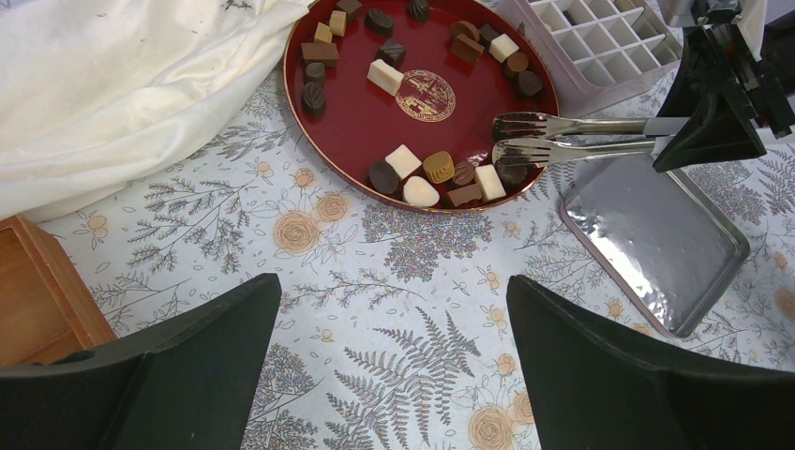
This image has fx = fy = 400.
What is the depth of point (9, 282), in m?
0.291
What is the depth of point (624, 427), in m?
0.073
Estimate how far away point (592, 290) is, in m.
0.407
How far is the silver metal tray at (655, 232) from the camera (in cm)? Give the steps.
True span ≈ 18.9 cm
Opposite edges: (598, 169), (716, 301)
Apparent span = √((716 - 598)² + (301 - 169)²) = 177 px
Distance = focal length × true span / apparent span = 400 × 18.9 / 177 = 42.7 cm
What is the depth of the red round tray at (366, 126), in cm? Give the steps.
True span ≈ 29.3 cm
Opposite edges: (291, 105), (557, 105)
Apparent span = 557 - 291 = 266 px
Distance = focal length × true span / apparent span = 400 × 29.3 / 266 = 44.1 cm
